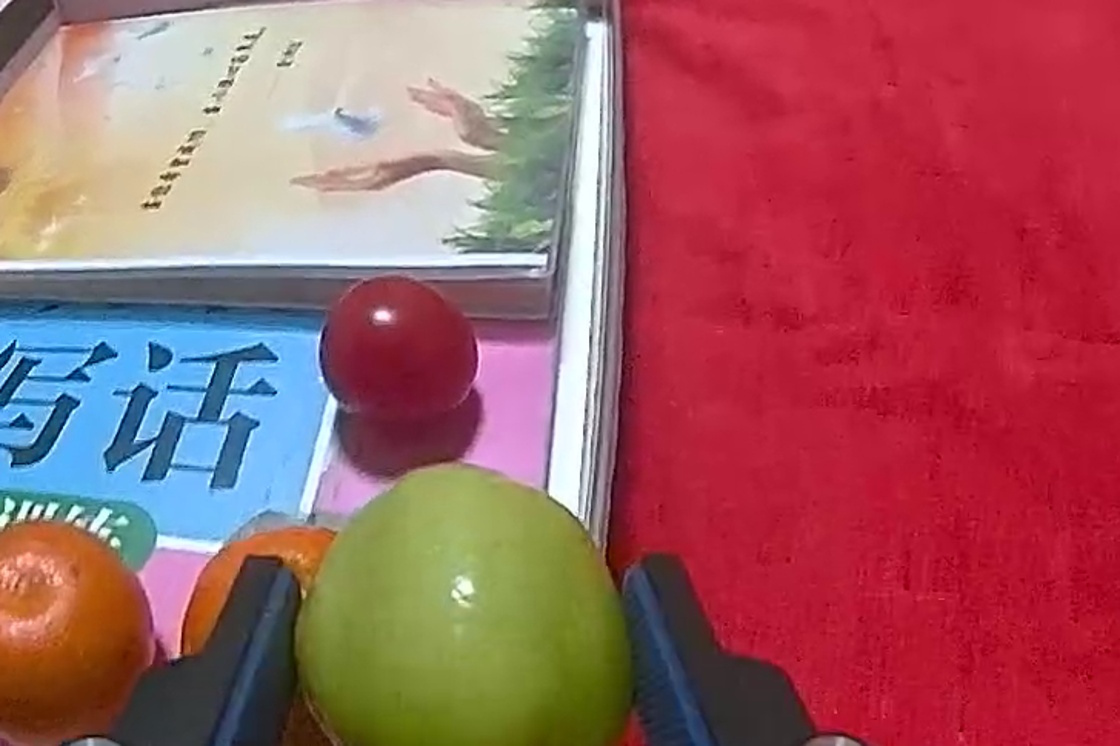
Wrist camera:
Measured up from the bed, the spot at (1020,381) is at 0 centimetres.
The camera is 16 centimetres above the bed.
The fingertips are 4 centimetres off the bed.
